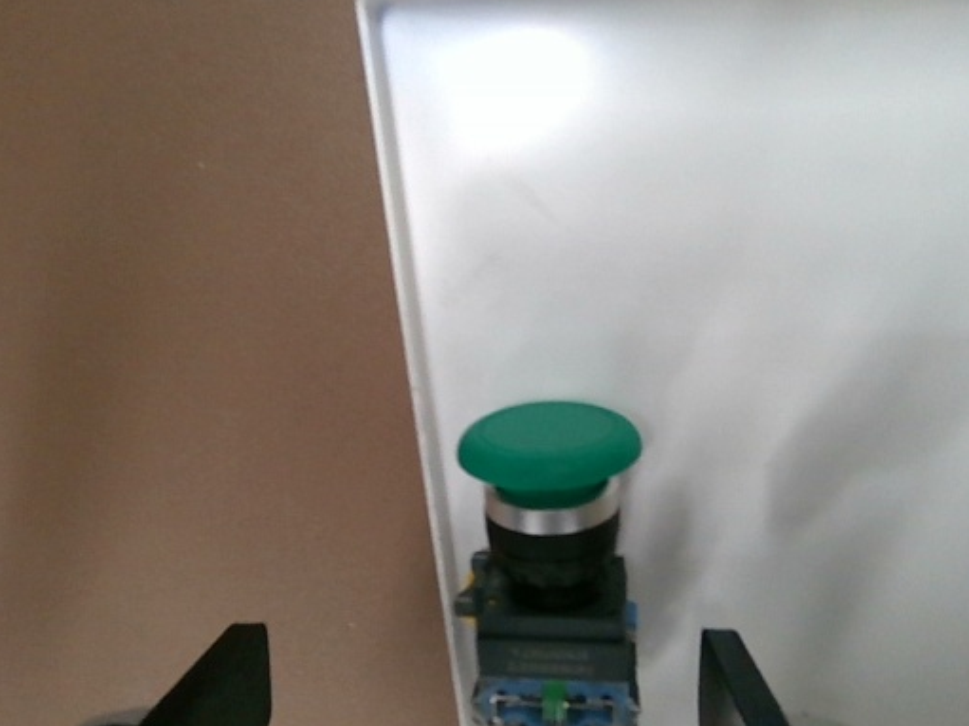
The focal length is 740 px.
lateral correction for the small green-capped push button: right
